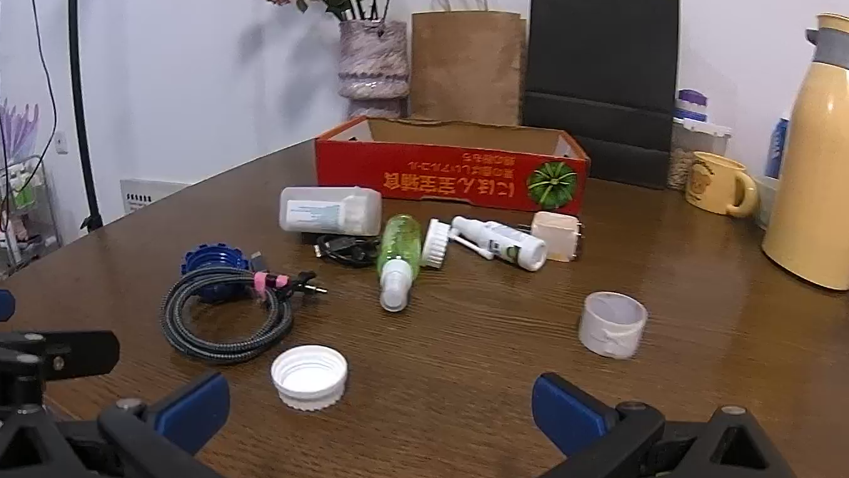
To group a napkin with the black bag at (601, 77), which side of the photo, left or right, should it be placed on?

Right

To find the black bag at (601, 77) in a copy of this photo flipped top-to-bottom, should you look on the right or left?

Right

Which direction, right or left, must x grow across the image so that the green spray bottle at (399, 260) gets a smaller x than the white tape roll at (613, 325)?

Right

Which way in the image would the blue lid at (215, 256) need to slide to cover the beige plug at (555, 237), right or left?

Right

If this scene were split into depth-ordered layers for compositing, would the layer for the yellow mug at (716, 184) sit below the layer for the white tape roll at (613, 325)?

Yes

